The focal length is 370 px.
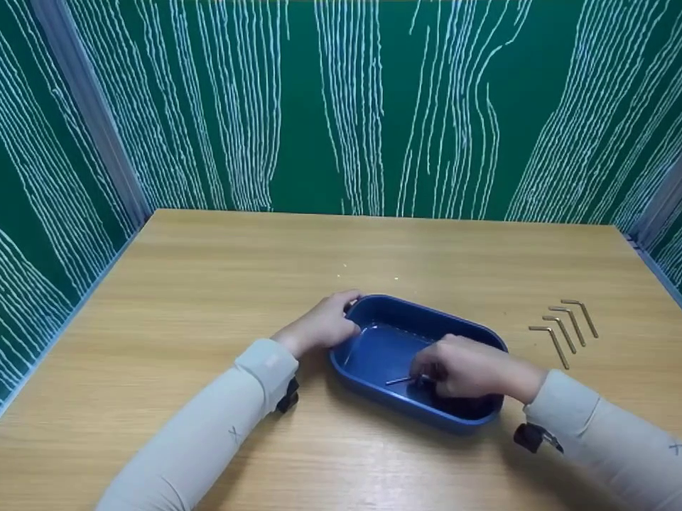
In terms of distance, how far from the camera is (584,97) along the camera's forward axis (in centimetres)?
69.0

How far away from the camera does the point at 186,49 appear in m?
0.686

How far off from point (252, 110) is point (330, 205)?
0.266 m

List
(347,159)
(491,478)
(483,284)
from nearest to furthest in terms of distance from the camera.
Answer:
(491,478)
(483,284)
(347,159)

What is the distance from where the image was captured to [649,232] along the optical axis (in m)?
0.851

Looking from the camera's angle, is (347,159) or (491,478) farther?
(347,159)

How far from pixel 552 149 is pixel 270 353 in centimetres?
69.2

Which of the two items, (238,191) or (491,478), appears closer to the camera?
(491,478)

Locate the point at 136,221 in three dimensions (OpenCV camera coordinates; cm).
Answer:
(-49.3, -8.1, 92.1)

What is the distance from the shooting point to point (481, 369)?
0.449m

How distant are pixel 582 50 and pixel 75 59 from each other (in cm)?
90.2

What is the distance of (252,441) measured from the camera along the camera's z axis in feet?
1.675

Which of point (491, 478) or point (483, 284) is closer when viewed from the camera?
point (491, 478)

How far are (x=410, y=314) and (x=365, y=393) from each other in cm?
14.1

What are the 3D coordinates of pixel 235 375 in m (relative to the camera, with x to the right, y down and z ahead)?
(-0.125, 0.142, 0.446)

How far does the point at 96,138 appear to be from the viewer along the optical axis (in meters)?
0.787

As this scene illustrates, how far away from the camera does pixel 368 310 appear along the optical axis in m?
0.615

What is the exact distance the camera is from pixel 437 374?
1.778 feet

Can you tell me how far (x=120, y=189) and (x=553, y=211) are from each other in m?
1.001

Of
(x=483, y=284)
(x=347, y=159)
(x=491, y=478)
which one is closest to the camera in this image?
(x=491, y=478)

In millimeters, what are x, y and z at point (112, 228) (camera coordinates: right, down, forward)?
(-517, -61, 868)

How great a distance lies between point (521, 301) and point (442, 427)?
0.997 feet

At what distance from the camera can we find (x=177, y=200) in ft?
3.000
